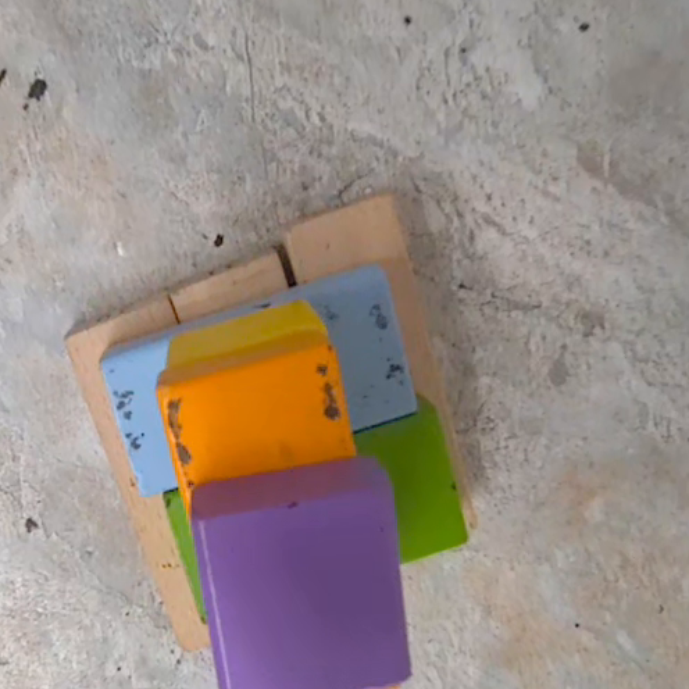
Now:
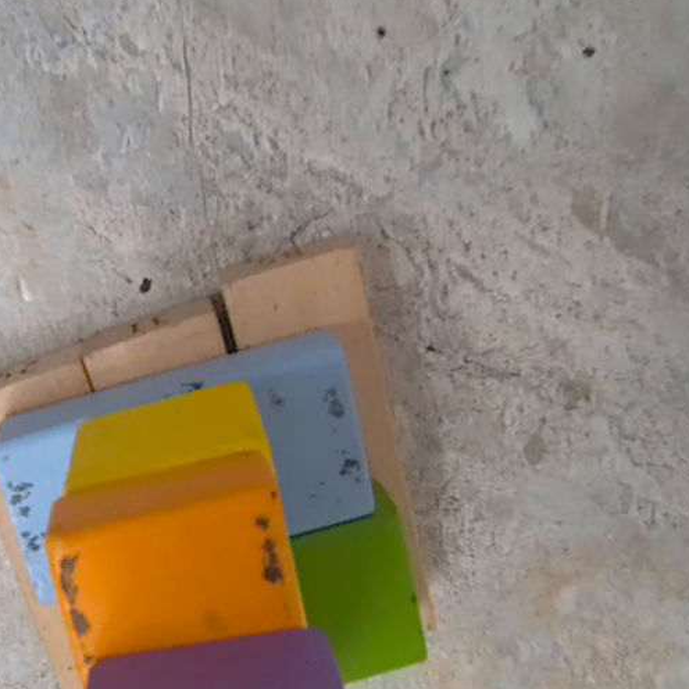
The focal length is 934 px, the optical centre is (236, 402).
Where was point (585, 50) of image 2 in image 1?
[581, 26]
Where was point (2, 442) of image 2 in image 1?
[107, 360]
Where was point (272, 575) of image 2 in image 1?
[332, 413]
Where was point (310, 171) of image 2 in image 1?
[353, 138]
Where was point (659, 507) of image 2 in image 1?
[673, 423]
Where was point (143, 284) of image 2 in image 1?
[217, 239]
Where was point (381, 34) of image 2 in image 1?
[407, 22]
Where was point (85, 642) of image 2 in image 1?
[188, 475]
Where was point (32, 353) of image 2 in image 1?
[127, 300]
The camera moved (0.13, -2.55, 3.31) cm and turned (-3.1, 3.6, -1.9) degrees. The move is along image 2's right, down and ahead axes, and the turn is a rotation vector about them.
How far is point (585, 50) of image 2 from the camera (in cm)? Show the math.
Match in image 1: (581, 26)
Lens distortion: small, but non-square pixels can throw off triangulation
Estimated depth ≈ 17.3 cm
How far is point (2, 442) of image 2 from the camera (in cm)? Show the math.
Match in image 1: (107, 360)
Lens distortion: small
Corrected for the turn = (107, 360) rotated by (3.1, -3.6, 1.9) degrees = (48, 303)
Parallax in y = 303 − 442 = -139 px
Pixels from centre = 303 − 402 = -99 px
Depth = (focal length × move down − pixels from centre × move ahead) ÷ parallax = (934 × (-2.55) − (-99) × 3.31) ÷ (-139) = (-2381.7 − (-327.69)) ÷ (-139) = -2054.01 ÷ (-139) = 14.8 cm
